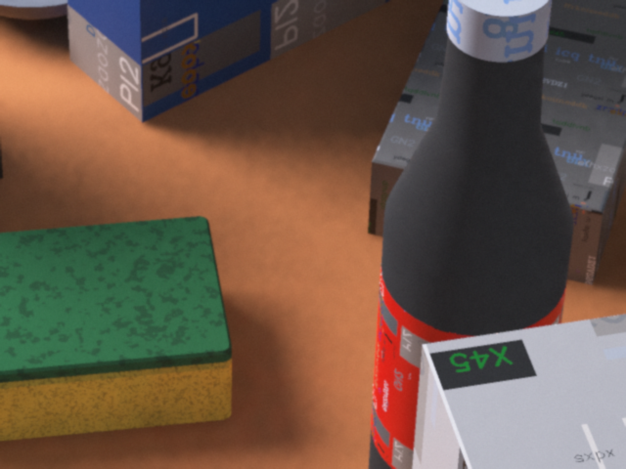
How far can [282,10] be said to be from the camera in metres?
1.076

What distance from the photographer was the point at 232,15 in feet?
3.465

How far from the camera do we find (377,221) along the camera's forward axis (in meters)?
1.007

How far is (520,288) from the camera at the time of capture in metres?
0.801

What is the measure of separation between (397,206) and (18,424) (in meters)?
0.190

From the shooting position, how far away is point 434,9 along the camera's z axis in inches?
44.04

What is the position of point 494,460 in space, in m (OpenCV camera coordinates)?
(0.050, 0.062, 0.706)

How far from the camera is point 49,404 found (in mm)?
917

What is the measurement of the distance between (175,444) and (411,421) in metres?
0.116

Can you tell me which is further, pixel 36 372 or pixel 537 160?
pixel 36 372

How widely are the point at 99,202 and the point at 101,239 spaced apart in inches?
2.80

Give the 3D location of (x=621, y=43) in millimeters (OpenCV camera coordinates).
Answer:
(124, -77, 1042)

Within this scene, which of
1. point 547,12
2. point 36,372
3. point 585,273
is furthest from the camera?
point 585,273

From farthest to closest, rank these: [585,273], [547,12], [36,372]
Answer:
1. [585,273]
2. [36,372]
3. [547,12]

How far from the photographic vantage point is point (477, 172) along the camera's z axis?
0.782m

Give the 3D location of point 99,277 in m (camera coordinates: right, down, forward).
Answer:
(-0.078, 0.015, 0.939)

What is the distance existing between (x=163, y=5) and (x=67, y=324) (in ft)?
0.537

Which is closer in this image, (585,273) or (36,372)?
(36,372)

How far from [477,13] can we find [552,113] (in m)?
0.268

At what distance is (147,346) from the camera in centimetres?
91.4

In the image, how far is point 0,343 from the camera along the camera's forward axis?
2.995ft

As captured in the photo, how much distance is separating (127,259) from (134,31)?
12.2cm
